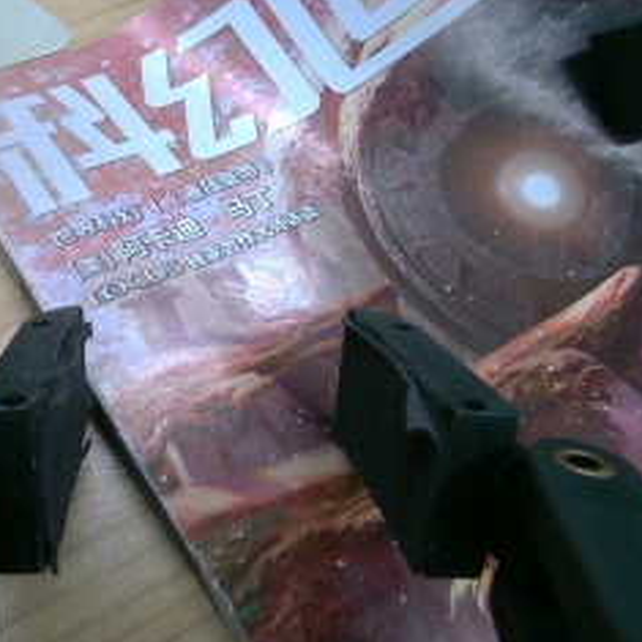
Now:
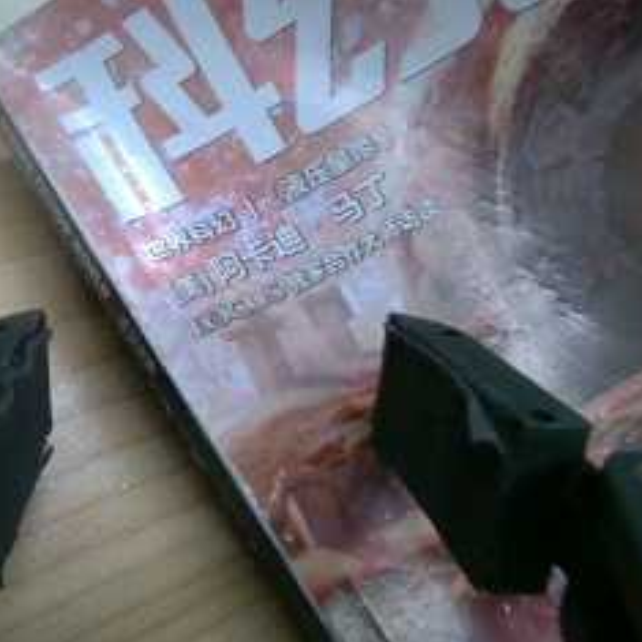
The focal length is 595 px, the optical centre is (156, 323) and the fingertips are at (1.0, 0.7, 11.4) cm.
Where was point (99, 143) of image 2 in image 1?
[19, 155]
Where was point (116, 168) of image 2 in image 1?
[32, 173]
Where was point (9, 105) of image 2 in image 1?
out of view
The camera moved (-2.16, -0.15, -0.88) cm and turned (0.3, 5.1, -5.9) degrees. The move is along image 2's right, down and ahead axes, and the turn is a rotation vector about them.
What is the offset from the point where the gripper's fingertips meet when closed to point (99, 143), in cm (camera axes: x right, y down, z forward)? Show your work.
Same point in image 1: (19, 155)
Lens distortion: small
With the camera's turn undone = (19, 155) rotated by (-0.3, -5.1, 5.9) degrees = (-19, 138)
Disparity in x = -19 - 99 = -118 px
Pixels from centre = -19 - 156 = -175 px
Depth = (focal length × move right - pixels from centre × move ahead) / disparity = (595 × (-2.16) - (-175) × (-0.88)) / (-118) = (-1285.2 - 154) / (-118) = -1439.2 / (-118) = 12.2 cm
Right of the camera = (x - centre x) × depth / focal length = (99 - 156) × 12.2 / 595 = -1.2 cm
Down from the camera = (y - centre y) × depth / focal length = (143 - 323) × 12.2 / 595 = -3.7 cm
From the fingertips = (right, down, depth) - fingertips = (-1.2, -3.7, 12.2) - (1.0, 0.7, 11.4) = (-2.2, -4.4, 0.8) cm
Between the fingers? no
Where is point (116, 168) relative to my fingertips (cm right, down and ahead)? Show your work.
Same point in image 1: (32, 173)
Lens distortion: small
With the camera's turn undone = (32, 173) rotated by (-0.3, -5.1, 5.9) degrees = (-8, 158)
Disparity in x = -8 - 116 = -124 px
Pixels from centre = -8 - 156 = -164 px
Depth = (focal length × move right - pixels from centre × move ahead) / disparity = (595 × (-2.16) - (-164) × (-0.88)) / (-124) = (-1285.2 - 144.32) / (-124) = -1429.52 / (-124) = 11.5 cm
Right of the camera = (x - centre x) × depth / focal length = (116 - 156) × 11.5 / 595 = -0.8 cm
Down from the camera = (y - centre y) × depth / focal length = (168 - 323) × 11.5 / 595 = -3.0 cm
From the fingertips = (right, down, depth) - fingertips = (-0.8, -3.0, 11.5) - (1.0, 0.7, 11.4) = (-1.8, -3.7, 0.1) cm
Between the fingers? no
